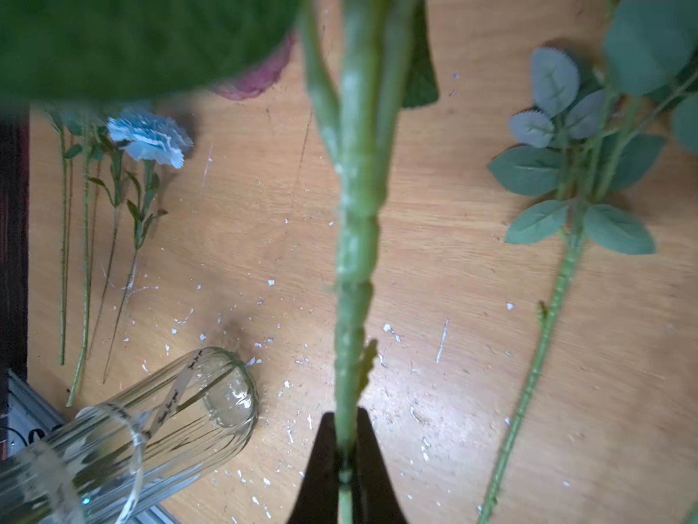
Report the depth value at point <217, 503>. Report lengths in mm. 329 mm
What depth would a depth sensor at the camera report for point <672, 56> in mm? 138 mm
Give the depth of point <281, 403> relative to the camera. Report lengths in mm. 280 mm
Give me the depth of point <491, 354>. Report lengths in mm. 202 mm
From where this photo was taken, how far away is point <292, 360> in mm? 271 mm
